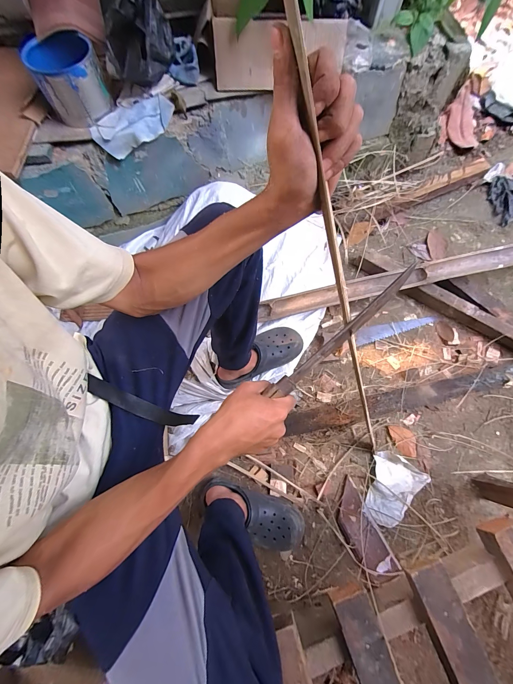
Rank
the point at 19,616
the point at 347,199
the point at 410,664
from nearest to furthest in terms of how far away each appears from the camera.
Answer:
the point at 19,616, the point at 410,664, the point at 347,199

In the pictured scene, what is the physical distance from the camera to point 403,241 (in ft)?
3.38

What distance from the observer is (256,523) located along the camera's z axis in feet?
2.24

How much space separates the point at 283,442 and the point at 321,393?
187 mm

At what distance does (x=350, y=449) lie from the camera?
800 mm

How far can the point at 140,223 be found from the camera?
37.40 inches

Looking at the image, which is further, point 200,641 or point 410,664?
point 410,664

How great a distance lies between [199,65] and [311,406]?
990mm

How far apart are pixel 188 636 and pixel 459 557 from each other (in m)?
0.48

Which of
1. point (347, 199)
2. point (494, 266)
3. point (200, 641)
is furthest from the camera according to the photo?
point (347, 199)

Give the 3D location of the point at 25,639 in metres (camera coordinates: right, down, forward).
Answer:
(-0.510, 0.655, 0.609)

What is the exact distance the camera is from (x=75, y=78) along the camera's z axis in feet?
2.08

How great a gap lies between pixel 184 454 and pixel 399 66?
3.898ft

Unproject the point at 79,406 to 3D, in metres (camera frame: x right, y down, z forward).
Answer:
(-0.239, 0.087, 0.373)

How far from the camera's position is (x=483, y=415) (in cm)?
82.9

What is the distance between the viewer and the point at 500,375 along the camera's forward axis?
2.685 ft

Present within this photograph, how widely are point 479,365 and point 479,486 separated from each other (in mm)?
346

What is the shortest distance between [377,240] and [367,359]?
0.47 meters

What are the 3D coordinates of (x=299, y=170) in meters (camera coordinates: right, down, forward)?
(0.036, -0.142, 0.230)

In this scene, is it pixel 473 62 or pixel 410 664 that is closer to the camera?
pixel 410 664

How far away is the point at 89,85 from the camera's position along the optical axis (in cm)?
65.9

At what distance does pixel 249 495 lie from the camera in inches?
28.64

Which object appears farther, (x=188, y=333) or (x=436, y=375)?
(x=436, y=375)
